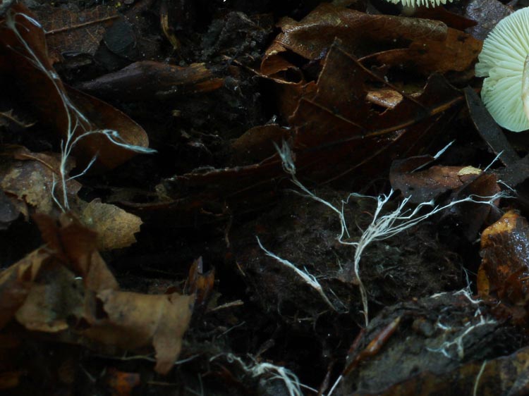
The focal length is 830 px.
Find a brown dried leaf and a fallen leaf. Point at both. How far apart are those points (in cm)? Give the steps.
Brown dried leaf: pixel (350, 33), depth ≈ 18.0 cm
Fallen leaf: pixel (153, 81), depth ≈ 16.6 cm
Offset across the image ≈ 4.2 cm
Depth offset = 18.0 - 16.6 = 1.4 cm
Total distance = sqrt(offset across the image^2 + depth offset^2) = sqrt(4.2^2 + 1.4^2) = 4.4 cm
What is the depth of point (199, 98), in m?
0.171
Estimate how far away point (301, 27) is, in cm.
17.9
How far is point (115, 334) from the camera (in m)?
0.137
